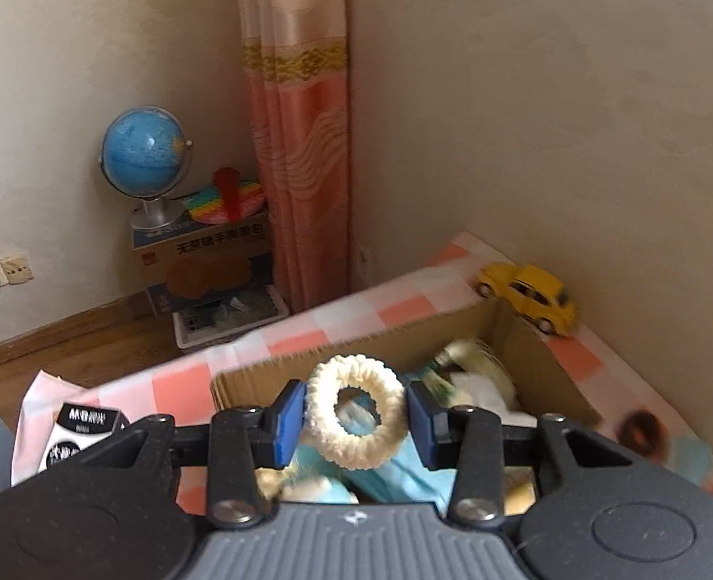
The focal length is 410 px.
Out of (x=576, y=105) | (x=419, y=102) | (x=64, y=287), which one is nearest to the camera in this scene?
(x=576, y=105)

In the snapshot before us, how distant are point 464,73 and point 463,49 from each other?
31mm

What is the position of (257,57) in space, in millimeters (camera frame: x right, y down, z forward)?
(-181, -425, 653)

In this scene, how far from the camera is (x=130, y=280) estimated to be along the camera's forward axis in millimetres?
1093

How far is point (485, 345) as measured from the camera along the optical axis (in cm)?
31.7

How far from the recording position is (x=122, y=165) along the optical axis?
747 millimetres

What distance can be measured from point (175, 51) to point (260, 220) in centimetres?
49.0

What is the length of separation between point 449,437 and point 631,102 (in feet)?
1.087

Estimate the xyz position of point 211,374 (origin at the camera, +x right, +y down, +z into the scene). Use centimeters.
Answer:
(-12.6, 7.3, 33.7)

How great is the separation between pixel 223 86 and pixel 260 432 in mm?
1046

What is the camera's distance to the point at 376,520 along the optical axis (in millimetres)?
55

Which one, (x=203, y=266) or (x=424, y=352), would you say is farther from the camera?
(x=203, y=266)

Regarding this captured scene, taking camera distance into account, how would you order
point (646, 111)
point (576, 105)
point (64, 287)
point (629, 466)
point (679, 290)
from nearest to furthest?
point (629, 466) → point (646, 111) → point (679, 290) → point (576, 105) → point (64, 287)

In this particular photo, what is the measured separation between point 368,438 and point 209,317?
3.092 feet

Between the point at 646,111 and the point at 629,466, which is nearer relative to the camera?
the point at 629,466

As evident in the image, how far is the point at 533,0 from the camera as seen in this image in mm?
307

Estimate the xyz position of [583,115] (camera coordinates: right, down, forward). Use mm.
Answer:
(212, -163, 318)

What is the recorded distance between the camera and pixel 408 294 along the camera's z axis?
1.387ft

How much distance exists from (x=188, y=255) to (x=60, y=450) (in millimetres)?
691

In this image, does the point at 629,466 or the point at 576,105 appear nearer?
the point at 629,466

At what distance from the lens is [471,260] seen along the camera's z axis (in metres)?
0.474

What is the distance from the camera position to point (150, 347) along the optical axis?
1.074 m

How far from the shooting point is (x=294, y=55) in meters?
0.584
